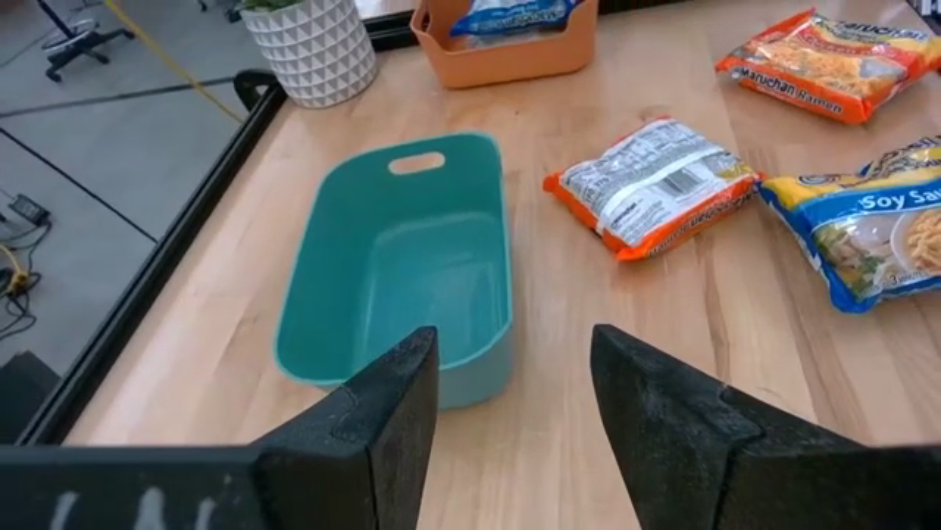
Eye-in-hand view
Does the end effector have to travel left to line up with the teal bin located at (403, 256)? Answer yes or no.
Yes.

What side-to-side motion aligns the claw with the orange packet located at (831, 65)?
Right by 28.5 centimeters.

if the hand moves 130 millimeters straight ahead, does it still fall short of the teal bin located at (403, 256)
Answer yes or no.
Yes.

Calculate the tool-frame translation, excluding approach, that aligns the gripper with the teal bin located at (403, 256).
Left by 7.3 centimeters; down by 7.6 centimeters.

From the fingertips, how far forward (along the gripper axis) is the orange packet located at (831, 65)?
32.9 centimeters.

